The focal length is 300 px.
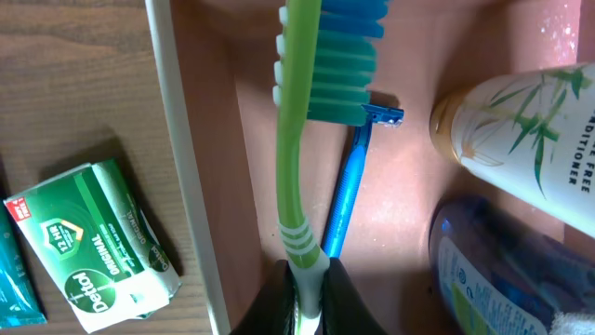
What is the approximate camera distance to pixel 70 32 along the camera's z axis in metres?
0.158

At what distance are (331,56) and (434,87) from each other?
4.52 inches

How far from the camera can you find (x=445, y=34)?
162mm

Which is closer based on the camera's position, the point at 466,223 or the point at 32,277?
the point at 466,223

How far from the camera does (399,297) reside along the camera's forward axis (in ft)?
0.647

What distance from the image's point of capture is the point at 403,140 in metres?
0.174

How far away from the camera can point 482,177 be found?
0.136 metres

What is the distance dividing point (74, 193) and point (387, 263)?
7.10 inches

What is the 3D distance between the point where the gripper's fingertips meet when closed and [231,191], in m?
0.052

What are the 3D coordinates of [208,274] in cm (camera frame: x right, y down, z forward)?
(-3.0, 3.5, 10.0)

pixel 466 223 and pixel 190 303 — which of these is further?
pixel 190 303

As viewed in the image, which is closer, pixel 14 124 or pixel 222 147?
pixel 222 147

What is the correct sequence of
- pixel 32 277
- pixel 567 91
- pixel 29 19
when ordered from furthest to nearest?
pixel 32 277, pixel 29 19, pixel 567 91

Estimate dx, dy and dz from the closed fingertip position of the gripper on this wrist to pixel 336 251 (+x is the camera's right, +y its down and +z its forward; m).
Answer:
(0.023, 0.017, 0.087)

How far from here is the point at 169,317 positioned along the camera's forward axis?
0.198 metres

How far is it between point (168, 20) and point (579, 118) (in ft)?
0.392

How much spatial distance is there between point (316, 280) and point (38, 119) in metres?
0.183

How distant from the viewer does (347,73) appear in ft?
0.256

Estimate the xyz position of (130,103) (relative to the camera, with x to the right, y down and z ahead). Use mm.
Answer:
(-94, -36, 167)

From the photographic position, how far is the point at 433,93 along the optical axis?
0.553 feet

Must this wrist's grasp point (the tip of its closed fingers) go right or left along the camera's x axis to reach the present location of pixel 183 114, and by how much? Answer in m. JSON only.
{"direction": "left", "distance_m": 0.034}

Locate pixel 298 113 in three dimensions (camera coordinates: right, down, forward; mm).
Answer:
(0, -13, 70)

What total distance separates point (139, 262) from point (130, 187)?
1.79 inches

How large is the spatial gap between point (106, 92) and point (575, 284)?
0.231 m

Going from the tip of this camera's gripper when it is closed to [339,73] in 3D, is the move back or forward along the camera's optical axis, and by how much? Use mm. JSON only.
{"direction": "back", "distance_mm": 18}

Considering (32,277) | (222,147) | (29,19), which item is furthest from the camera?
(32,277)

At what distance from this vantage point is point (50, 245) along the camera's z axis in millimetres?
155
